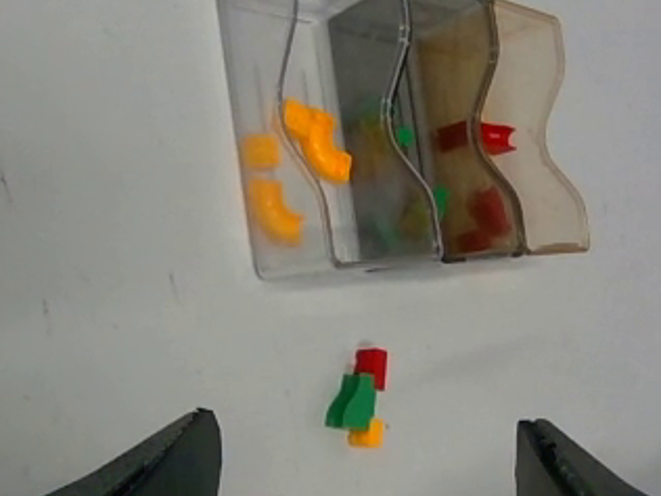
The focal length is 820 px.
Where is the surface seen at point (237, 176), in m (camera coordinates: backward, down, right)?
(-0.439, -0.036, -0.048)

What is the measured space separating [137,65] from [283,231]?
0.353 ft

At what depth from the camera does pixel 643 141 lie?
770mm

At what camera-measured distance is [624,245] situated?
0.716 meters

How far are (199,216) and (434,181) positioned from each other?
182 millimetres

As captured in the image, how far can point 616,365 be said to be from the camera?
0.677 m

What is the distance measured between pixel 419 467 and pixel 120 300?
8.64 inches

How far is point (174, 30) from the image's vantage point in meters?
0.428

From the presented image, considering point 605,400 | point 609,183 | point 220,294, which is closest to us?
point 220,294

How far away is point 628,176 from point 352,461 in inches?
16.78

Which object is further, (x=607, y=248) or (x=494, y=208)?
(x=607, y=248)

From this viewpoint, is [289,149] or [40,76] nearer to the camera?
[40,76]

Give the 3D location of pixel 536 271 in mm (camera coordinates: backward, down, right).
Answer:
(-615, 18, 157)

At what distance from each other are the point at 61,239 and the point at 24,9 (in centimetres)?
10.1

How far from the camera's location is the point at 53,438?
0.349 metres

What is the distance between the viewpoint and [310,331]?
17.89 inches

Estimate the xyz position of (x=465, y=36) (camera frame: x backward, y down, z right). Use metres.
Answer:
(-0.521, -0.130, 0.085)

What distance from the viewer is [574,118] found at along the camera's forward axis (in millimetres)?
688

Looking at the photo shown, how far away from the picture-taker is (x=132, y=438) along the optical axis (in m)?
0.373

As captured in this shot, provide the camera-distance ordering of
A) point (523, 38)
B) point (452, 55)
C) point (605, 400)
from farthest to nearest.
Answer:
point (605, 400) > point (523, 38) > point (452, 55)

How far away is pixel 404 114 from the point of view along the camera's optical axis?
53.7 centimetres

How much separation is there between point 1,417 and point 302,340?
165mm

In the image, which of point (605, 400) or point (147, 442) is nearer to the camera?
point (147, 442)
